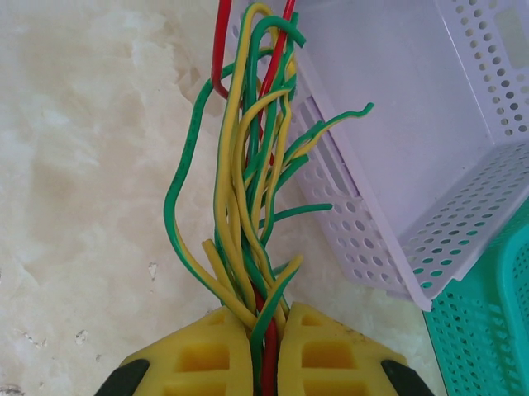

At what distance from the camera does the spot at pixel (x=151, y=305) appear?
0.208 m.
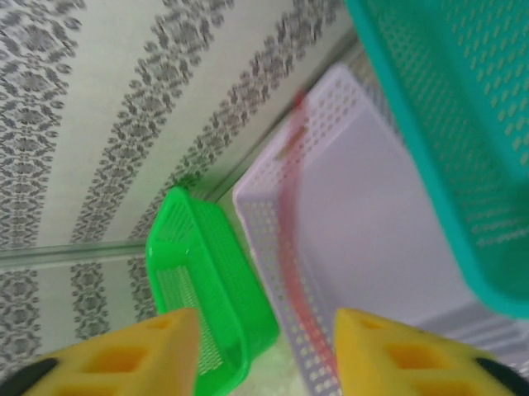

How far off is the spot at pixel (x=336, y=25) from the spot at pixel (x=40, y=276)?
0.784 m.
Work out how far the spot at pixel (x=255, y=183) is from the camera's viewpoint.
0.492 m.
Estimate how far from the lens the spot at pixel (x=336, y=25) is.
0.420 m.
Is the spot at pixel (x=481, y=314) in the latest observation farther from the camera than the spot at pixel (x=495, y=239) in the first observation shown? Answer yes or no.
Yes.
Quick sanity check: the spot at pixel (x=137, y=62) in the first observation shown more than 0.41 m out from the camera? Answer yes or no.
No.
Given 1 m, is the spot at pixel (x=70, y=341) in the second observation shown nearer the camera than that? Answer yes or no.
Yes.
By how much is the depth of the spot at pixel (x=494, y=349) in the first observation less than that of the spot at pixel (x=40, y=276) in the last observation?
0.482 m.
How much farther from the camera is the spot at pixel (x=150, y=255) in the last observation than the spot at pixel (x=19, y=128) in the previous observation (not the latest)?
0.563 m.
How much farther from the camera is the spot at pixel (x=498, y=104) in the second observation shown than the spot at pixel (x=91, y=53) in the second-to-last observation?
0.091 m.
